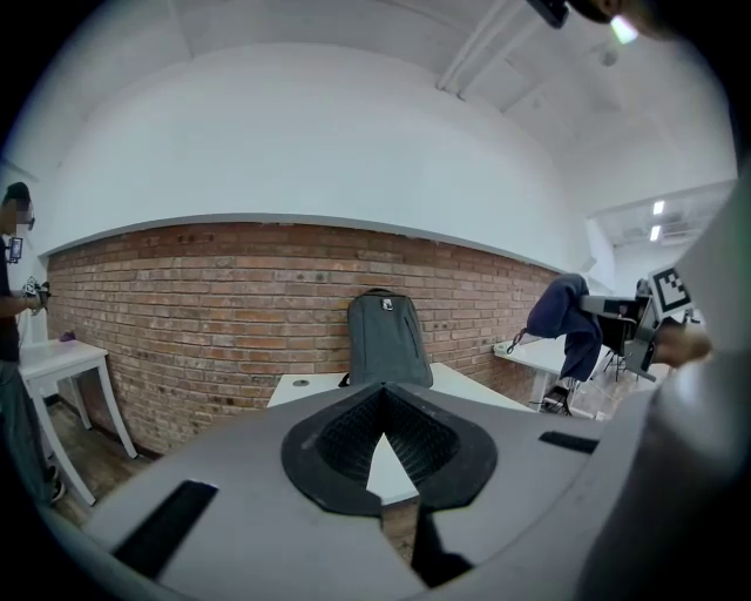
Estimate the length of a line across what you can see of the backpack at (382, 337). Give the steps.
Real span ~ 26.5 cm
Opposite edges: (349, 337), (421, 337)
Span in the image = 421 - 349 = 72 px
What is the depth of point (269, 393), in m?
0.67
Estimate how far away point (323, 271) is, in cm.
75.6
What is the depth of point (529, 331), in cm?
24.1
